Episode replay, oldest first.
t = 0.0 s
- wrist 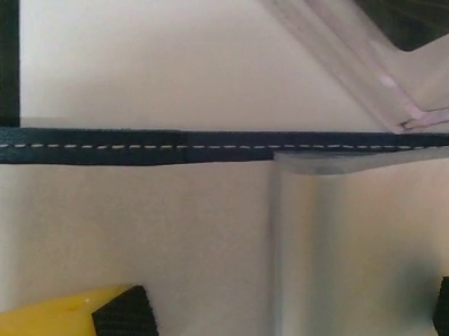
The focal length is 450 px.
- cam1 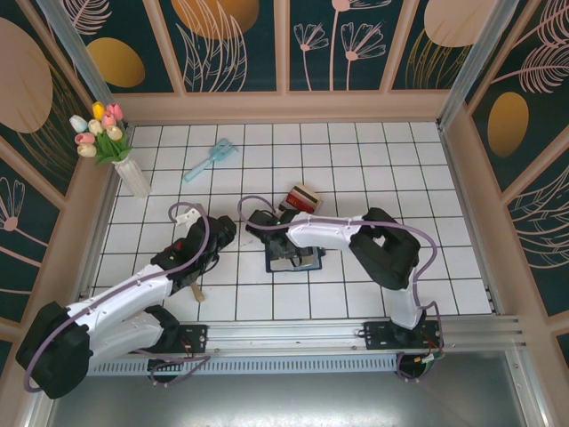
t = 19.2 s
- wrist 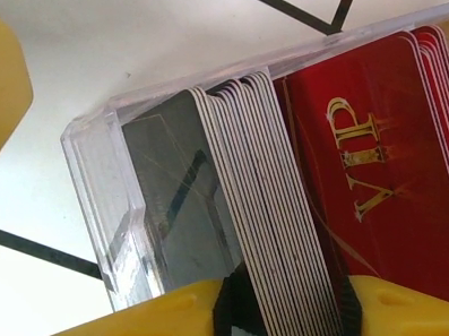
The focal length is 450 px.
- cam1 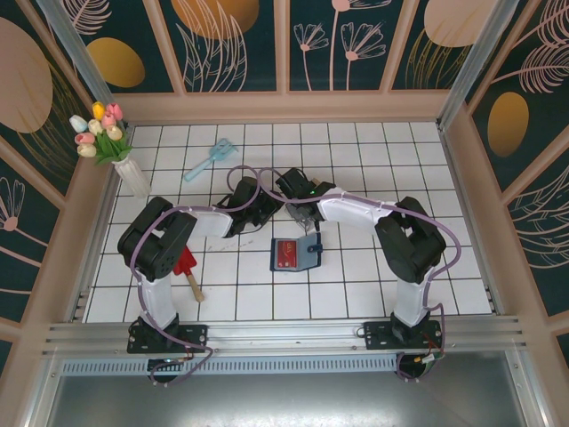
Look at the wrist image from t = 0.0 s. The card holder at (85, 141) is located 2 in from the end effector's fingertips.
